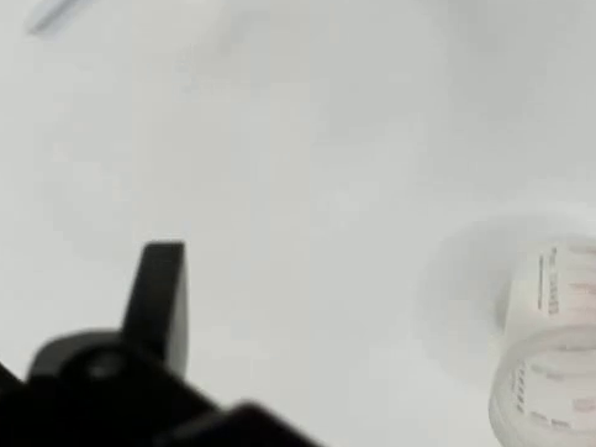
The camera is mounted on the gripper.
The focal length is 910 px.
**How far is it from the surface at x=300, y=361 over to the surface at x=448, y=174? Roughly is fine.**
18 cm

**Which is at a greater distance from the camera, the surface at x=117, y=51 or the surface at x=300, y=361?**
the surface at x=300, y=361

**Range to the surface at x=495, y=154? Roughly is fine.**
51 cm

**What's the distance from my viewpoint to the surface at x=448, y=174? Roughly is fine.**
53 cm

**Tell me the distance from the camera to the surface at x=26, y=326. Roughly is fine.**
65 cm

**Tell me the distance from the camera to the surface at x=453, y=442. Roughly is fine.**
64 cm

